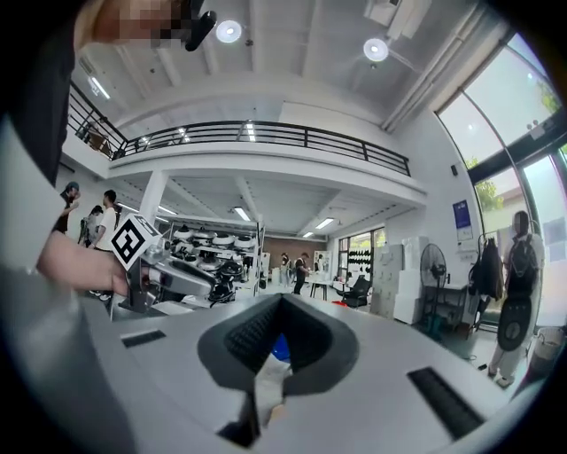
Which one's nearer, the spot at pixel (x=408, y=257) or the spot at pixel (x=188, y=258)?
The spot at pixel (x=188, y=258).
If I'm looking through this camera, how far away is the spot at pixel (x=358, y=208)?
About 3.53 meters.
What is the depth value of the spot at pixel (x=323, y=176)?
About 1.96 meters.
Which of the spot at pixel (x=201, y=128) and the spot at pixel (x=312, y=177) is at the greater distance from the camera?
The spot at pixel (x=201, y=128).
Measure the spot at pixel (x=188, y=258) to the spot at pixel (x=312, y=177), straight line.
About 2.28 meters.
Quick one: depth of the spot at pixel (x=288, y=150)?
About 1.90 meters.
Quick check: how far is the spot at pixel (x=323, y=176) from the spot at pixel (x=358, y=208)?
About 2.17 meters.
